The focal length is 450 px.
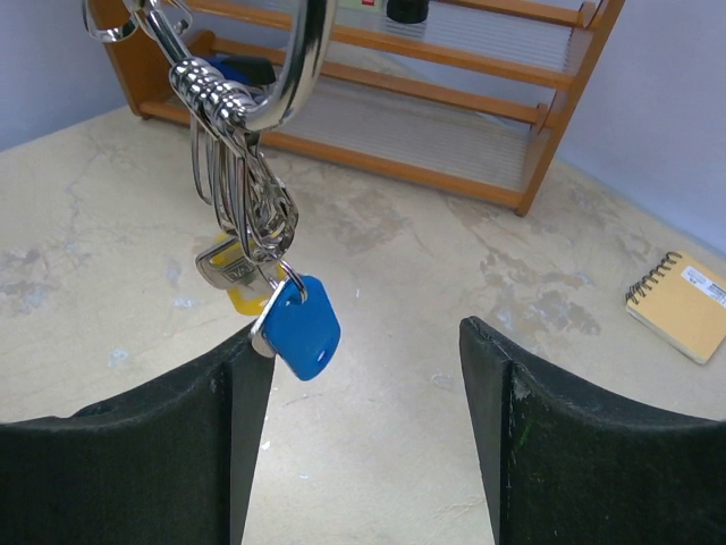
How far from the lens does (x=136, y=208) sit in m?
0.47

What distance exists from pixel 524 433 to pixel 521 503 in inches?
0.61

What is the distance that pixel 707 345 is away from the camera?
398 millimetres

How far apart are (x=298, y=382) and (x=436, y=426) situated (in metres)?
0.12

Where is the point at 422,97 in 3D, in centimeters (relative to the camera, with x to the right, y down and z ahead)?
(7.0, -24.5, 60.2)

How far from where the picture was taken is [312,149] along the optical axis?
510 millimetres

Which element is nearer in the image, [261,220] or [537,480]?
[537,480]

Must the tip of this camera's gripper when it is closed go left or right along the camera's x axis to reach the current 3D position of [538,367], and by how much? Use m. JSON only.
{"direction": "right", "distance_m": 0.038}

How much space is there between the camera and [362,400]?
1.188 ft

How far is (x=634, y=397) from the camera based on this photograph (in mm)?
374

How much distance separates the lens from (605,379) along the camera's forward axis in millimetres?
382

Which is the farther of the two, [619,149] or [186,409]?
[619,149]

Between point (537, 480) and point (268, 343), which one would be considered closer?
point (537, 480)

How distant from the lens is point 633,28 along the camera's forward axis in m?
0.46

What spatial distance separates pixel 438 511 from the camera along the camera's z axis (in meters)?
0.32

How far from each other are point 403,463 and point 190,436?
0.929ft

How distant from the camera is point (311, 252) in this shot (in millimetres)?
450

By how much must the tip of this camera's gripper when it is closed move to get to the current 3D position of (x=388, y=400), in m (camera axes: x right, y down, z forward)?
(0.016, 0.083, 0.214)

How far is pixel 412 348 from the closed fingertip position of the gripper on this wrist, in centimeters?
25.0

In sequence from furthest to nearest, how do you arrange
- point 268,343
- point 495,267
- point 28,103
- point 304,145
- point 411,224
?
point 28,103, point 304,145, point 411,224, point 495,267, point 268,343

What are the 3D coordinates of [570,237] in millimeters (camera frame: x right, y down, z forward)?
(215, -44, 479)

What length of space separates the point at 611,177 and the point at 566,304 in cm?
22.6

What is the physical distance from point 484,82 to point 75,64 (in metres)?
0.53

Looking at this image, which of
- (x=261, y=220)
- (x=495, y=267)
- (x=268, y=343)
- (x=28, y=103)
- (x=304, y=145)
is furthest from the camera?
(x=28, y=103)

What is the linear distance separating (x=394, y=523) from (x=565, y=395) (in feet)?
0.90

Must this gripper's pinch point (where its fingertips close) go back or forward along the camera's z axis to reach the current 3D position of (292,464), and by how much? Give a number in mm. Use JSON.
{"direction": "forward", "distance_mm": 180}

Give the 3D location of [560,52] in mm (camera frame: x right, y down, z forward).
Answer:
(190, -225, 440)
